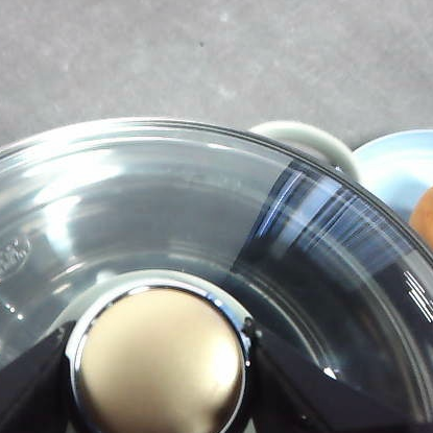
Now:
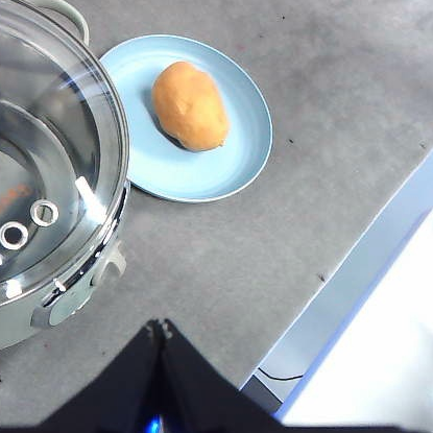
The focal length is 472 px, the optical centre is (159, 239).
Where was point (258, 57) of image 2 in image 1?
out of view
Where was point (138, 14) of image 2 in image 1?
[363, 97]
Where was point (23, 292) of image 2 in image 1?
out of view
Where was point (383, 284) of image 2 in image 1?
out of view
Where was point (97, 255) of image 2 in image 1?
out of view
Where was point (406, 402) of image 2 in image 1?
out of view
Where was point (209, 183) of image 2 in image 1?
out of view
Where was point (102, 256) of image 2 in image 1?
out of view
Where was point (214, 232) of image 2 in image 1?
out of view
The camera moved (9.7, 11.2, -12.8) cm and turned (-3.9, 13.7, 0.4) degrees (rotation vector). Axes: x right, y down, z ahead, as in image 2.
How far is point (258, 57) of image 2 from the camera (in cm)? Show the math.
Same point in image 1: out of view, so can't triangulate
Depth by eye ≈ 57.1 cm
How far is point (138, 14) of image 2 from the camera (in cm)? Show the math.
Same point in image 1: (363, 97)
Lens distortion: small
With the camera's turn undone = (363, 97) rotated by (3.9, -13.7, -0.4) degrees = (241, 71)
Shift in x = 241 - 138 = 103 px
Pixels from centre = 241 - 159 = 82 px
Depth = (focal length * move right - pixels from centre * move ahead) / shift = (472 * 9.7 - 82 * (-12.8)) / 103 = (4578.4 - (-1049.6)) / 103 = 5628 / 103 = 54.6 cm
